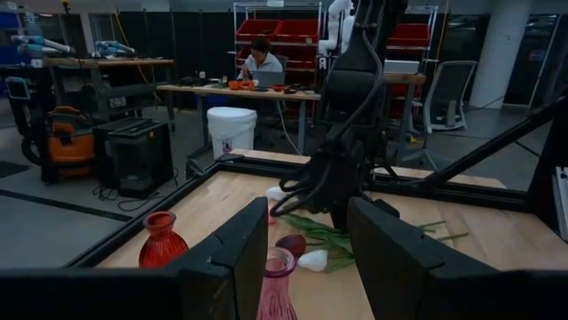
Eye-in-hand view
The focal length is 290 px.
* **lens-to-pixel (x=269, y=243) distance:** 48 cm
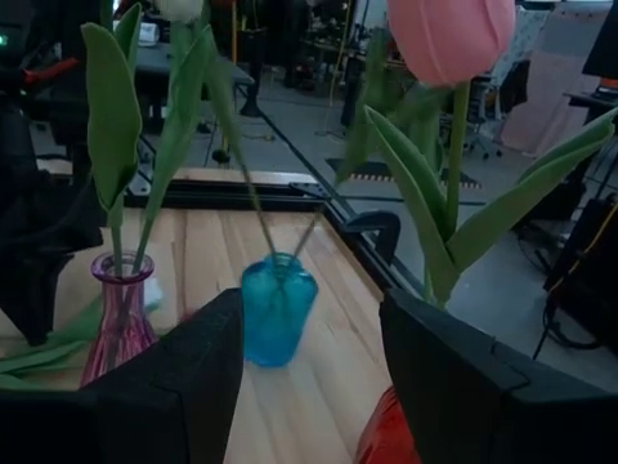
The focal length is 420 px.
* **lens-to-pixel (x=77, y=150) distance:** 55 cm
